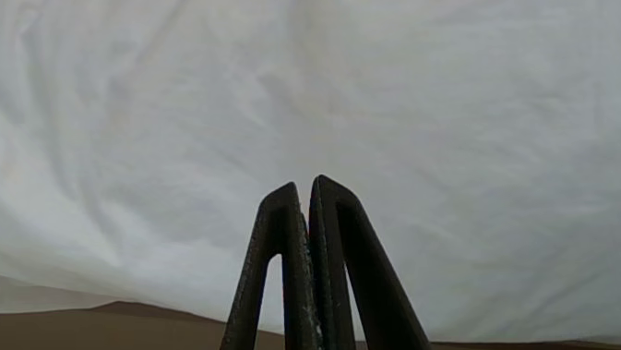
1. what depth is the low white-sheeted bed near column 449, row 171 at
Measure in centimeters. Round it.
35 centimeters.
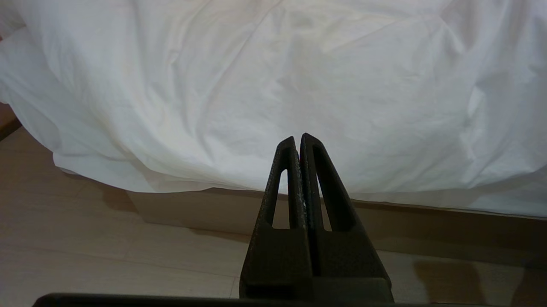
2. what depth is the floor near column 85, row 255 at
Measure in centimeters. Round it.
81 centimeters.
